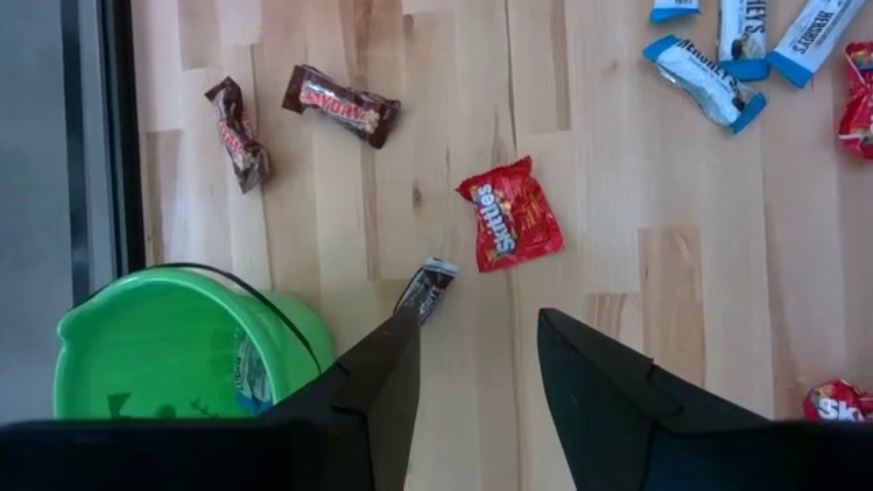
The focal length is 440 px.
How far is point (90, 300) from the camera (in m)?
0.274
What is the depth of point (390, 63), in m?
0.372
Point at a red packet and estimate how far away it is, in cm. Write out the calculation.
Location: (508, 214)
Endpoints: (494, 168), (523, 261)
Apparent span = sqrt((523 - 494)^2 + (261 - 168)^2) = 97 px
Actual span: about 7.6 cm
Depth = focal length * actual span / apparent span = 440 * 7.6 / 97 = 34.5 cm
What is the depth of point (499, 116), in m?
0.354
